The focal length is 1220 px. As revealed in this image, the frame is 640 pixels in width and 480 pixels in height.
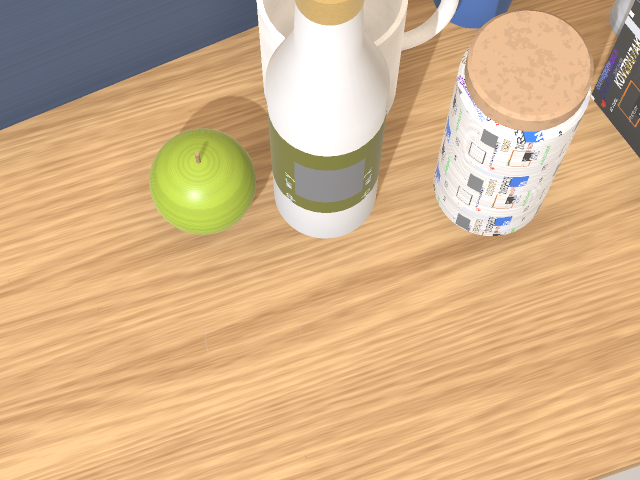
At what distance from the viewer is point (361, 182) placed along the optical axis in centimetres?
64.2

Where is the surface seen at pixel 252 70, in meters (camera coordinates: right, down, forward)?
(-0.041, -0.103, 0.741)

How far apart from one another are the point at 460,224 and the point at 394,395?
0.10 m

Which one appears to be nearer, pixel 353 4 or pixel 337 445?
pixel 353 4

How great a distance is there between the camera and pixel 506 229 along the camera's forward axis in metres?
0.69

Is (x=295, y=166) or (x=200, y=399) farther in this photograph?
(x=200, y=399)

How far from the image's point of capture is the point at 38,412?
0.67 metres

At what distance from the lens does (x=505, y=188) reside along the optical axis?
0.63 meters

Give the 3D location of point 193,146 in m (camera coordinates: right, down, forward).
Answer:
(-0.069, -0.051, 0.663)

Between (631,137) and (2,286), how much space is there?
0.38 meters

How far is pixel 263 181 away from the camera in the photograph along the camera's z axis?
28.16 inches

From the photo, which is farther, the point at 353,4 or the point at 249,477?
the point at 249,477

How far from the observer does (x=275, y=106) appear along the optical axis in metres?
0.58

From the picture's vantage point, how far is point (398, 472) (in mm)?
656

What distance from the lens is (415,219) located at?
70.7cm

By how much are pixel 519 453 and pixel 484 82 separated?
0.699ft

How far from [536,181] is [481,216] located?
0.168ft
